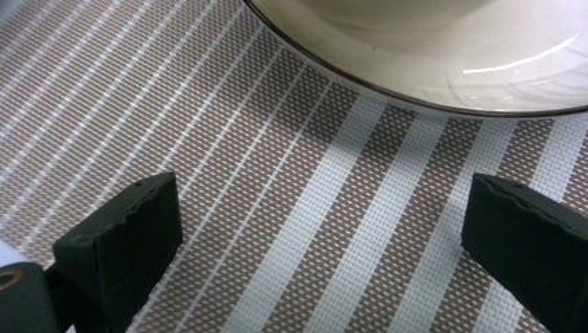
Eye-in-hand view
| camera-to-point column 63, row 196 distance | 11 cm |
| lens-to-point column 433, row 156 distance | 11 cm |
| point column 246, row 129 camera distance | 11 cm |
